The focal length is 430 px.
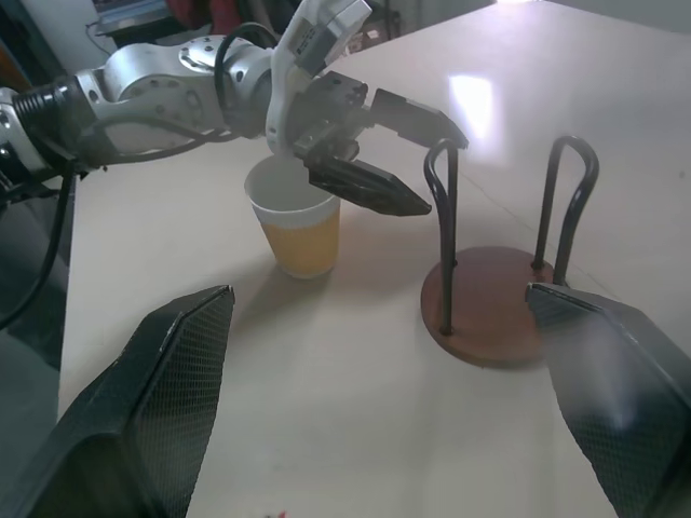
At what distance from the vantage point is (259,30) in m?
0.285

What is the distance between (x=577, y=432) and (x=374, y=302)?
0.809 feet

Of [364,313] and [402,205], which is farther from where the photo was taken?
[364,313]

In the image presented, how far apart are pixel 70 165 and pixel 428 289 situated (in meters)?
0.261

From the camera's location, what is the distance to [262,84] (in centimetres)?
26.6

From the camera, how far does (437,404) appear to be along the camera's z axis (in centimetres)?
26.5

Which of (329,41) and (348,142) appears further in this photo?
(348,142)

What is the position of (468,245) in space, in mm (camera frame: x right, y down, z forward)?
(104, -12, 352)

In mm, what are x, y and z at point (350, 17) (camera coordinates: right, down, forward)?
(5, -126, 221)

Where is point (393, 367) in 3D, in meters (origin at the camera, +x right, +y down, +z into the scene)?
(0.035, 0.072, 0.287)

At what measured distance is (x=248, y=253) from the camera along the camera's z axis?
390 mm

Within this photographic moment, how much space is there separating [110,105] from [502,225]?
0.302 metres

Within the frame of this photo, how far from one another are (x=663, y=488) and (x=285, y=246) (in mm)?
280

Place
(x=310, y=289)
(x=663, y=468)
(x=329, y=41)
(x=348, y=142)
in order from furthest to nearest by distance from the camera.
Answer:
1. (x=310, y=289)
2. (x=348, y=142)
3. (x=329, y=41)
4. (x=663, y=468)

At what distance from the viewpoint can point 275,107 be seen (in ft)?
0.853

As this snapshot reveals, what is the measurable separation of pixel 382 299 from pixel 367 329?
0.097 feet

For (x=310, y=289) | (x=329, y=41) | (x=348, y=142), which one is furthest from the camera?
(x=310, y=289)

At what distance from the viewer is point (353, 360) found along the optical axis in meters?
0.296

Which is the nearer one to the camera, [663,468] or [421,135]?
[663,468]

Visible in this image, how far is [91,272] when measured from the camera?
0.410m

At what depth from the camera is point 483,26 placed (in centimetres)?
68.6

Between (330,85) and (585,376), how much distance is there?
0.780 ft

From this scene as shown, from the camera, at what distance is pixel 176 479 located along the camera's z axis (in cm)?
6.9
